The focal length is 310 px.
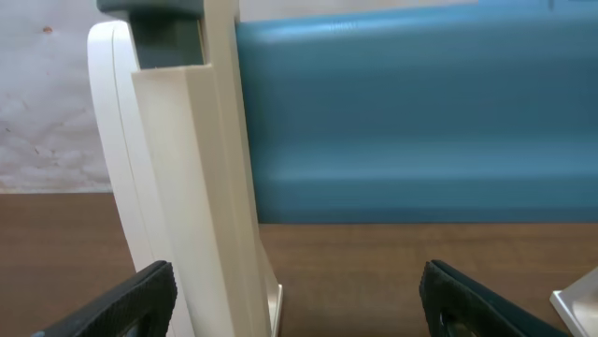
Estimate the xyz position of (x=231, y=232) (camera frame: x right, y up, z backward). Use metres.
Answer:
(-0.020, -0.019, -0.094)

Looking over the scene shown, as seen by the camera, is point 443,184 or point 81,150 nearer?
point 443,184

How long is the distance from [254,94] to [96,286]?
379 millimetres

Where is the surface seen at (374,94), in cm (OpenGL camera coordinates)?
(2.5, 2.5, -9.9)

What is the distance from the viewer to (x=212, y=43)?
3.09 inches

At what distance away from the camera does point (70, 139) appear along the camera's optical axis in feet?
1.512

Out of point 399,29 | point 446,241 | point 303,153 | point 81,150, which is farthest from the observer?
point 81,150

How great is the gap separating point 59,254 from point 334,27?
19.29 inches

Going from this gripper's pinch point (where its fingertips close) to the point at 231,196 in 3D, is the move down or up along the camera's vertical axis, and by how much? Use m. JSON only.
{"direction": "up", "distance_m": 0.027}

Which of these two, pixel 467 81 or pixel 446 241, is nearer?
pixel 467 81

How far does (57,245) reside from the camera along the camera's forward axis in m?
0.427

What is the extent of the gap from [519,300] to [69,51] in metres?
0.588

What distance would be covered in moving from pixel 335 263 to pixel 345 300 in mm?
47

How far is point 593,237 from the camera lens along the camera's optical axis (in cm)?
34.6

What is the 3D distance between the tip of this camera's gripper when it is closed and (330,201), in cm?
3.0

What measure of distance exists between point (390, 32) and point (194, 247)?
3.38 inches

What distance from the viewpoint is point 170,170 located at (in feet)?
0.266

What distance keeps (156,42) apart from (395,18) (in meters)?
0.066

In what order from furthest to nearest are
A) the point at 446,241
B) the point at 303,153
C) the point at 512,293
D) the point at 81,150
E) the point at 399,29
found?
the point at 81,150
the point at 446,241
the point at 512,293
the point at 303,153
the point at 399,29

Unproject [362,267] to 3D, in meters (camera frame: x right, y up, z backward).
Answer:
(0.073, -0.110, -0.345)

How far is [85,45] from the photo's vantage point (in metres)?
0.385

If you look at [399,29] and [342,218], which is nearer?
[399,29]

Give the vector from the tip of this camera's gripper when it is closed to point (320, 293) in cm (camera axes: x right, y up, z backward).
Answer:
(2.5, -9.6, -22.6)

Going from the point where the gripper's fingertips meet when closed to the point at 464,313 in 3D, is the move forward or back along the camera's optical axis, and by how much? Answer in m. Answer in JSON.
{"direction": "back", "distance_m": 0.024}

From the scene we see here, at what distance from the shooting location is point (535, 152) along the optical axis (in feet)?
0.327

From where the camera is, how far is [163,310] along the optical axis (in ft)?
0.290

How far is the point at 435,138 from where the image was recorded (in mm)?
103
